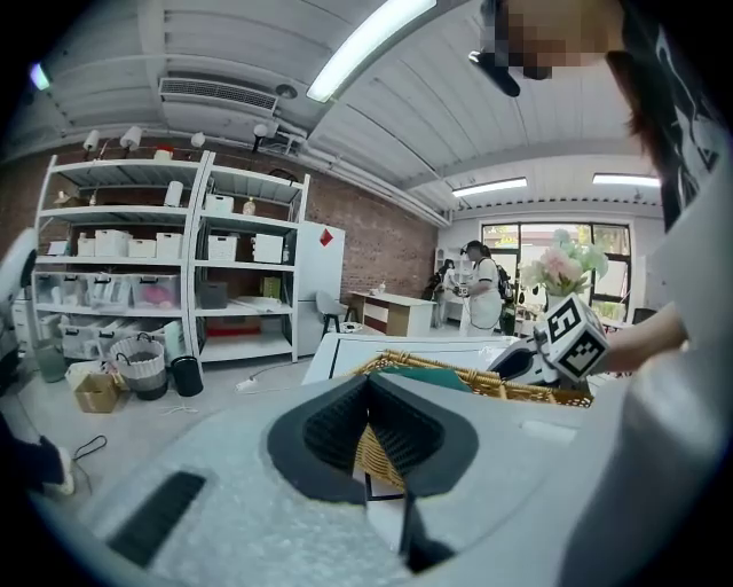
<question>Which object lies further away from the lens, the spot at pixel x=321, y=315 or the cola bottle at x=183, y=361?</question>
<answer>can't see any cola bottle</answer>
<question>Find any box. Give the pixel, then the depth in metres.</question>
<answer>x=481, y=380, 0.18 m</answer>
